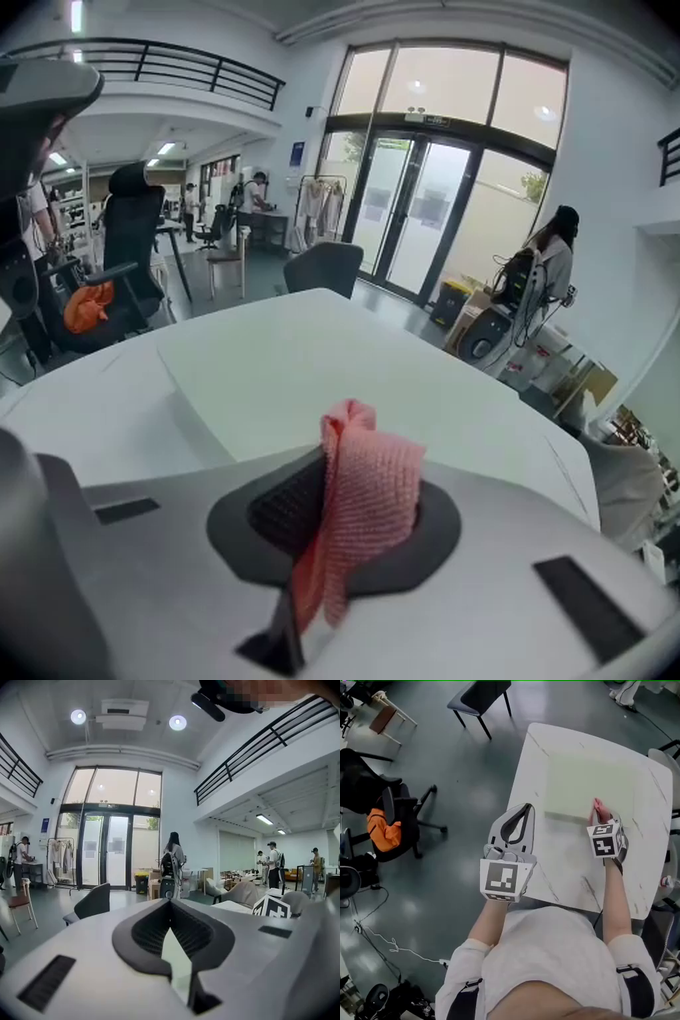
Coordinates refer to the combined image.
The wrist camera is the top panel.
[request] If you measured from the camera, would the point at (x=205, y=196) or the point at (x=481, y=343) be closer?
A: the point at (x=481, y=343) B: the point at (x=205, y=196)
[reply] A
[request] If you measured from the camera, would the point at (x=267, y=291) or the point at (x=390, y=217) be closer?
A: the point at (x=267, y=291) B: the point at (x=390, y=217)
[reply] A
[request] If you measured from the camera, would the point at (x=412, y=185) or the point at (x=174, y=289) be closer?
A: the point at (x=412, y=185) B: the point at (x=174, y=289)
[reply] B
[request] Estimate the camera's range to the point at (x=478, y=239).
A: 2.20 m B: 1.29 m
[reply] A
[request] What's the distance between the point at (x=390, y=217) and the point at (x=478, y=239)?
A: 1.30 m B: 9.71 m C: 2.54 m D: 4.97 m
[reply] A
[request] what's the real distance the point at (x=267, y=291) to the point at (x=174, y=289)
A: 1.13 m B: 0.60 m C: 0.16 m D: 0.31 m
[reply] A
